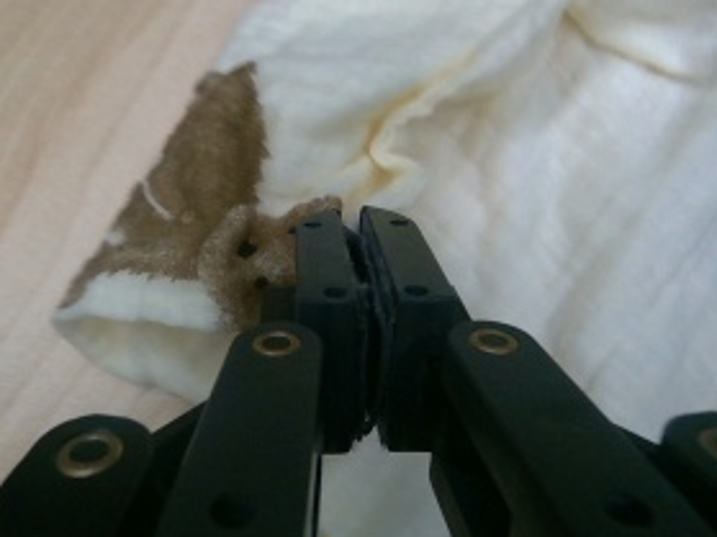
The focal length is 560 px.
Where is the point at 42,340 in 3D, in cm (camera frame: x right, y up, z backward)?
(-7.5, -1.7, -12.6)

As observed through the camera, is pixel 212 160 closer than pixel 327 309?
No

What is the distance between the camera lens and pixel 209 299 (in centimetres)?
10.8

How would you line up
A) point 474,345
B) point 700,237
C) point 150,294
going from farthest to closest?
point 700,237, point 150,294, point 474,345

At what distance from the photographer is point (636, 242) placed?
0.131m

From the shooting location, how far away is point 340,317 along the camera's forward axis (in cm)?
8.2

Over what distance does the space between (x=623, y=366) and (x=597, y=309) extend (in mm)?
13

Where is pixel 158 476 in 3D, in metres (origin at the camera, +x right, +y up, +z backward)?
(-0.022, -0.023, -0.060)

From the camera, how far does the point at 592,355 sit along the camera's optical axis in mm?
126

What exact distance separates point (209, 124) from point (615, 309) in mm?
99

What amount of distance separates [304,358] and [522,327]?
0.070 m

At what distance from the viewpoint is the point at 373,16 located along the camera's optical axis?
0.131 metres

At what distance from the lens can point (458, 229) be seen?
0.131 m

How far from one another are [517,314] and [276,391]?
0.252 ft

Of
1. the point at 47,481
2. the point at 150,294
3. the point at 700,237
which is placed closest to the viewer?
the point at 47,481

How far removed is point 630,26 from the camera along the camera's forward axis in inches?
5.57

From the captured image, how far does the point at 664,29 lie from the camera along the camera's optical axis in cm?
14.1

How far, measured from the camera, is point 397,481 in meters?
0.121

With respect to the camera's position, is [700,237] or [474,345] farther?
[700,237]

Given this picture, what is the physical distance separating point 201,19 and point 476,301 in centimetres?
10.0

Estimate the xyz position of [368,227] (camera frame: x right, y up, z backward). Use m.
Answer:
(0.002, 0.008, -0.106)

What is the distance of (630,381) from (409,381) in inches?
2.60

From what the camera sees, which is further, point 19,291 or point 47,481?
point 19,291
